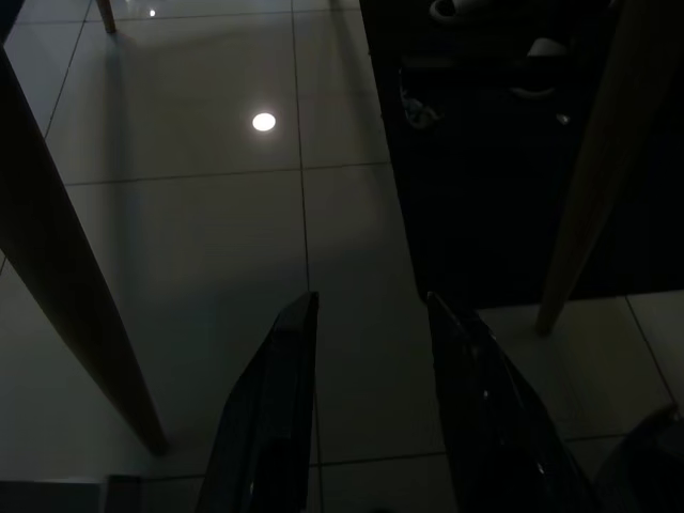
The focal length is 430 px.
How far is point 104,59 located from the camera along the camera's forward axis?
3.526 ft

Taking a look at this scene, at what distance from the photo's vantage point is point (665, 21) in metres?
0.308

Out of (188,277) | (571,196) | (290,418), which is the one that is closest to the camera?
(290,418)

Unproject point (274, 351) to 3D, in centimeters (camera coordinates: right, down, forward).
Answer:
(-1.3, 1.8, 8.2)

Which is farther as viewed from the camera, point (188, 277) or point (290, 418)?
point (188, 277)

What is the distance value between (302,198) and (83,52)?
73.6 cm

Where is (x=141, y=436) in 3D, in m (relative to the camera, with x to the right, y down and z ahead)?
(-0.275, 0.246, 0.582)

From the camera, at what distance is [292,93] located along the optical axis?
103.0cm

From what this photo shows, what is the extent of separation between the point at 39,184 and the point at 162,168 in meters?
0.696

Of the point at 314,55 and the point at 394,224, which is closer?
the point at 394,224

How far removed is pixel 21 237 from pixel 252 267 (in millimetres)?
547

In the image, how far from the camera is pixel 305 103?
3.331 feet

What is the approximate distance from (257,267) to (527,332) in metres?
0.511

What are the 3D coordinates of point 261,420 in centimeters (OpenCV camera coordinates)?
(-1.3, 2.6, 6.9)

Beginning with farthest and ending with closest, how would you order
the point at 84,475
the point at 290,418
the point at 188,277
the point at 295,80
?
the point at 295,80 > the point at 188,277 > the point at 84,475 > the point at 290,418

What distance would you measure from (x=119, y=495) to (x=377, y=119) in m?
0.865

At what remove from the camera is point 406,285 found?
2.645 ft

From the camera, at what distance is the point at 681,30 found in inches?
12.16

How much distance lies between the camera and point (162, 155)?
0.928 m

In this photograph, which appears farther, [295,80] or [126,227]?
[295,80]

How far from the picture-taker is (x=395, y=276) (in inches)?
32.10

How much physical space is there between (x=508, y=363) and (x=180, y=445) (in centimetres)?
69.1

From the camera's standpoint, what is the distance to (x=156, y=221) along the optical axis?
2.803ft
